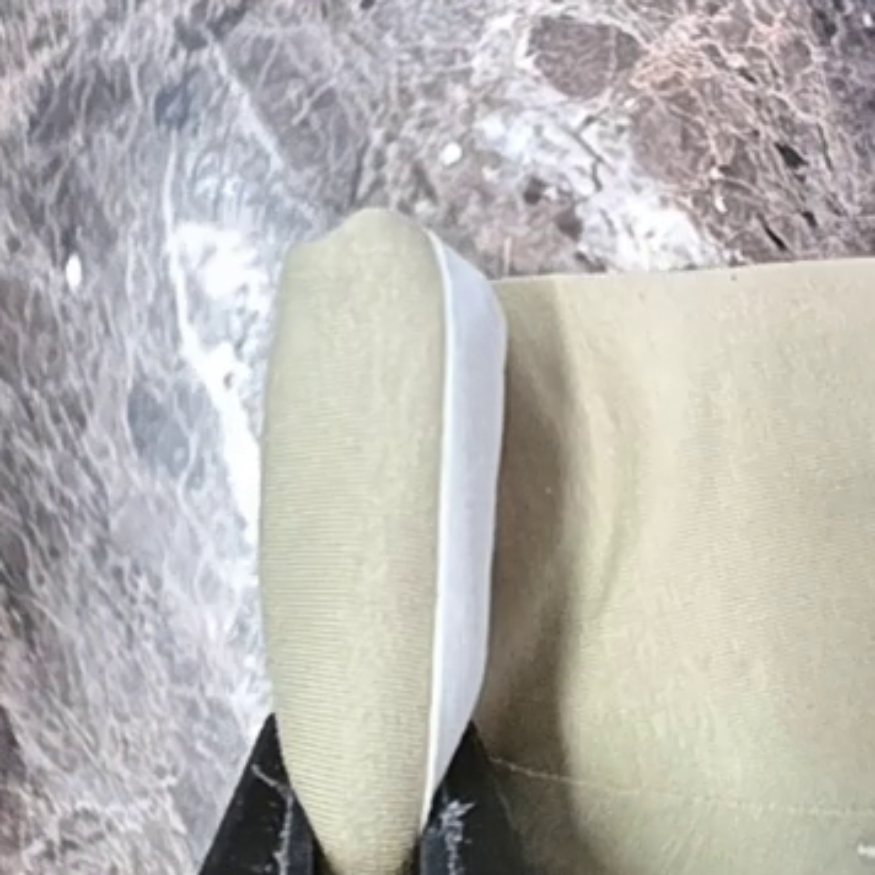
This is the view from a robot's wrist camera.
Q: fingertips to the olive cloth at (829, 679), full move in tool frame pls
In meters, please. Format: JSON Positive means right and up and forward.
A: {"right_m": 0.052, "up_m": 0.020, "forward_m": -0.005}
